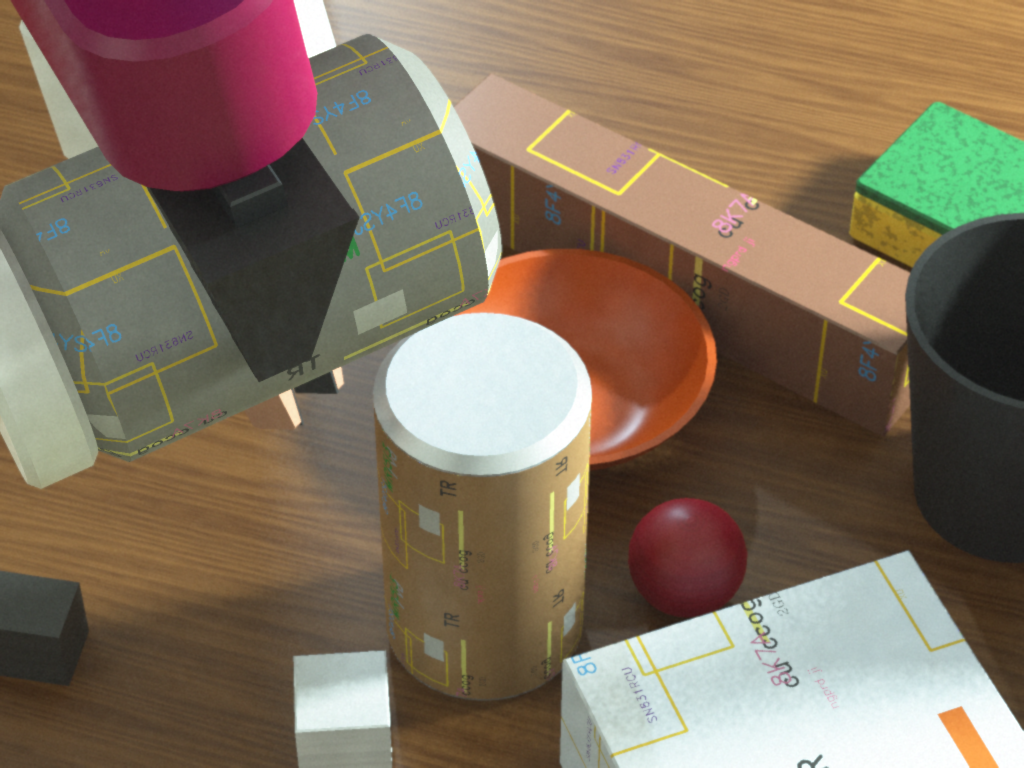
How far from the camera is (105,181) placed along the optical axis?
1.617 feet

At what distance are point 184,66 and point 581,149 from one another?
1.797 ft

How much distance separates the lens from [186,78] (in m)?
0.419

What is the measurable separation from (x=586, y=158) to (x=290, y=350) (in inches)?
18.93

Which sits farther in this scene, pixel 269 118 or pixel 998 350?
pixel 998 350

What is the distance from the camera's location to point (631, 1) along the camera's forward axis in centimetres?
108.6

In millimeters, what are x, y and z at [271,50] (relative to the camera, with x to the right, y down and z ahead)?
(-40, -55, 425)

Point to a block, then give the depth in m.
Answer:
(342, 710), 0.805 m

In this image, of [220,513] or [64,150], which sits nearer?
[64,150]

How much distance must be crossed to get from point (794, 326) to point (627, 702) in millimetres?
192

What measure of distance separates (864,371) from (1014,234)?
0.244 feet

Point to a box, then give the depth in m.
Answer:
(705, 245), 0.924 m

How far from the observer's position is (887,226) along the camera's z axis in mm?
971

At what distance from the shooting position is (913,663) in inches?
30.86

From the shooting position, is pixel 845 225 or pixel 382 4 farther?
pixel 382 4

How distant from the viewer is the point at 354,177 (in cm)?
49.4

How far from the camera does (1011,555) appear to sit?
34.59 inches

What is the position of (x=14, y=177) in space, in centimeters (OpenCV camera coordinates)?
(-19.6, -8.1, 101.2)

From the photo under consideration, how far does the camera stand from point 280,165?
0.450 metres
